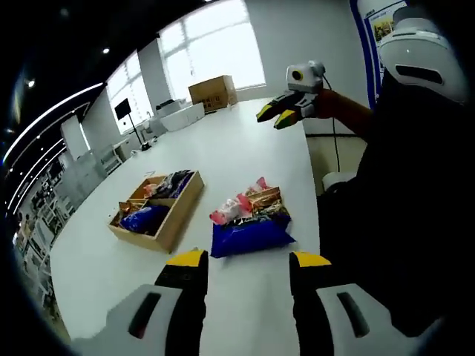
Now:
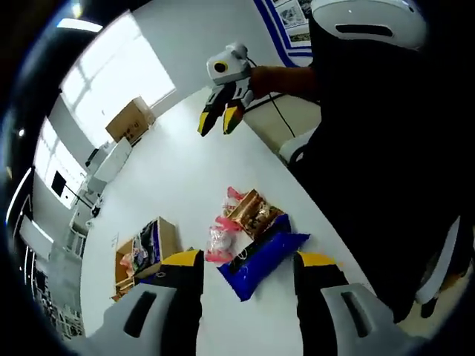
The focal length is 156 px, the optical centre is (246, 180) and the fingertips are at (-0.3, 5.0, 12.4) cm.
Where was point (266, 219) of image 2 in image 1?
[273, 212]
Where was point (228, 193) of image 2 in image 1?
[258, 181]
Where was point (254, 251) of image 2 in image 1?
[247, 224]
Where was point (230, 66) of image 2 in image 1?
[305, 77]
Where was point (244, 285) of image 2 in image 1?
[222, 245]
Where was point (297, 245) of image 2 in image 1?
[284, 243]
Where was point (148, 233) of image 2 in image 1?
[181, 176]
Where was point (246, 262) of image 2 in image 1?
[235, 228]
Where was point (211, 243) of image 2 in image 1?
[221, 207]
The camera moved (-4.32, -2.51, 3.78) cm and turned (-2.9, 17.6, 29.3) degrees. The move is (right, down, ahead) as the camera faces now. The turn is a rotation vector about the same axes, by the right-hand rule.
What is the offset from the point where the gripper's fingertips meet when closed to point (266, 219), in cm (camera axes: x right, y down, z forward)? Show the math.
Same point in image 1: (273, 212)
Lens distortion: small
Corrected for the turn = (273, 212) rotated by (2.9, -17.6, -29.3) degrees = (237, 199)
Shift in x = 237 - 266 = -29 px
Pixels from centre = 237 - 246 = -9 px
Depth = (focal length × move right - pixels from centre × move ahead) / shift = (156 × (-4.32) - (-9) × 3.78) / (-29) = (-673.92 - (-34.02)) / (-29) = -639.9 / (-29) = 22.1 cm
Right of the camera ≈ 2.9 cm
Down from the camera ≈ 5.7 cm
From the fingertips = (right, down, depth) - fingertips = (2.9, 5.7, 22.1) - (-0.3, 5.0, 12.4) = (3.2, 0.7, 9.7) cm
Would closing now pinch that exact spot? no
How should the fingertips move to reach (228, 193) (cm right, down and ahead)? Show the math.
Same point in image 1: (258, 181)
Lens distortion: small
Corrected for the turn = (258, 181) rotated by (2.9, -17.6, -29.3) degrees = (208, 179)
Shift in x = 208 - 228 = -20 px
Pixels from centre = 208 - 246 = -38 px
Depth = (focal length × move right - pixels from centre × move ahead) / shift = (156 × (-4.32) - (-38) × 3.78) / (-20) = (-673.92 - (-143.64)) / (-20) = -530.28 / (-20) = 26.5 cm
Right of the camera ≈ -3.1 cm
Down from the camera ≈ 2.4 cm
From the fingertips = (right, down, depth) - fingertips = (-3.1, 2.4, 26.5) - (-0.3, 5.0, 12.4) = (-2.8, -2.6, 14.1) cm
Would closing now pinch that exact spot? no
